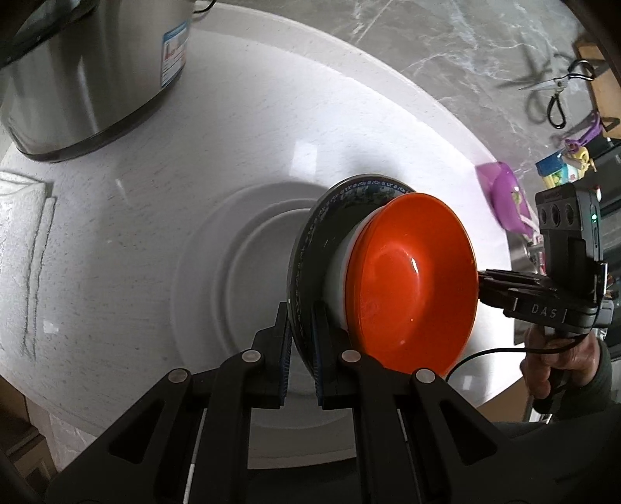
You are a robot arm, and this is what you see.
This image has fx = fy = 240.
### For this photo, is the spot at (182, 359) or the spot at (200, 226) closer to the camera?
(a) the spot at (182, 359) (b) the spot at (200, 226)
a

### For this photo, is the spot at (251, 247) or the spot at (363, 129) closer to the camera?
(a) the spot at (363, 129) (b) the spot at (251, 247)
b

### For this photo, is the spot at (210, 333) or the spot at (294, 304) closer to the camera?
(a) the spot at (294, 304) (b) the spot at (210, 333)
a

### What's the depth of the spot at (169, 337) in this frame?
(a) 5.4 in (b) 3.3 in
a

